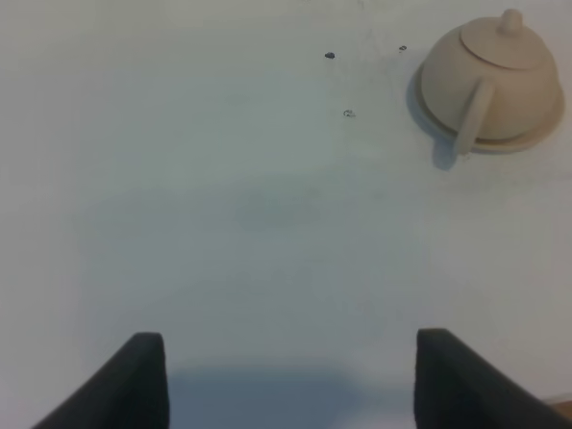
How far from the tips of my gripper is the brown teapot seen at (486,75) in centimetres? 28.5 cm
